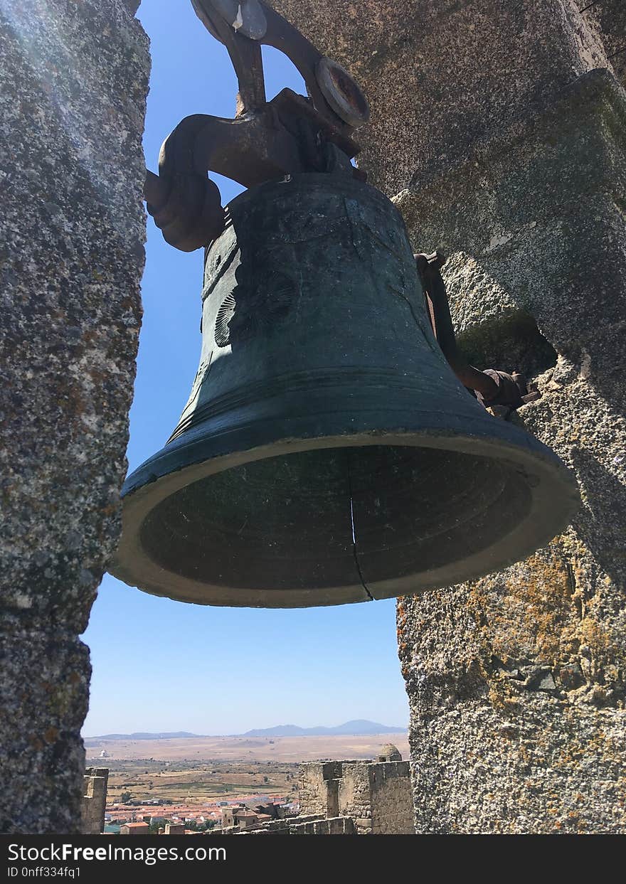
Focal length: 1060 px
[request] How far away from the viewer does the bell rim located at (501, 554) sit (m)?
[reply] 1.787
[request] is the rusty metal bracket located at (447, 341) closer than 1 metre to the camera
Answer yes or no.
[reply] no
